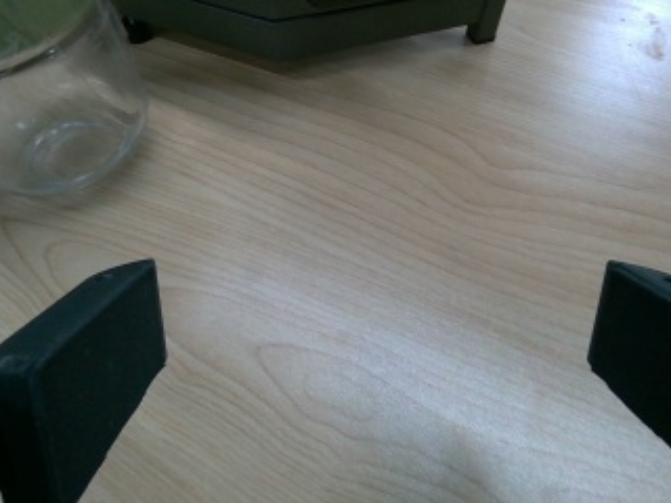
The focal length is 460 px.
* **depth reading for the jar at <19, 95> (inches):** 6
* **depth to the spot at pixel <181, 263> (inches):** 7
* **the spot at pixel <110, 61> camera depth (inches):** 7
